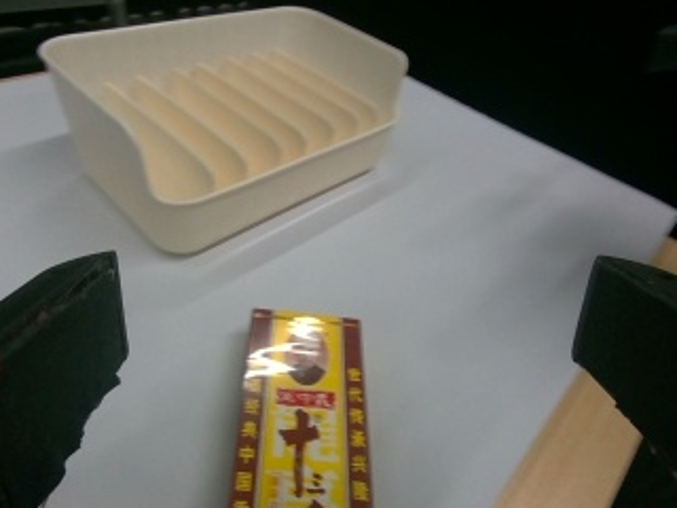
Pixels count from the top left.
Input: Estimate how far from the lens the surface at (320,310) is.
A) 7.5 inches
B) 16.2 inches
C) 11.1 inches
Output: C
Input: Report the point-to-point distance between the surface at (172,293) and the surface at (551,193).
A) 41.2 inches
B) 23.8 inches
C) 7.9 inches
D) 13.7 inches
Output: D
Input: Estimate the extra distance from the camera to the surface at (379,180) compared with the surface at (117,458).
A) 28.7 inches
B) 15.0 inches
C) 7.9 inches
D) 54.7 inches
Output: C
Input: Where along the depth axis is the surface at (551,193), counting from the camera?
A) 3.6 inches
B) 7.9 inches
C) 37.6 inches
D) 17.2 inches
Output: D
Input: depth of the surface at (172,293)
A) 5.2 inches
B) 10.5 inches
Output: B
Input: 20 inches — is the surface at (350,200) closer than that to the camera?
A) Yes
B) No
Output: A
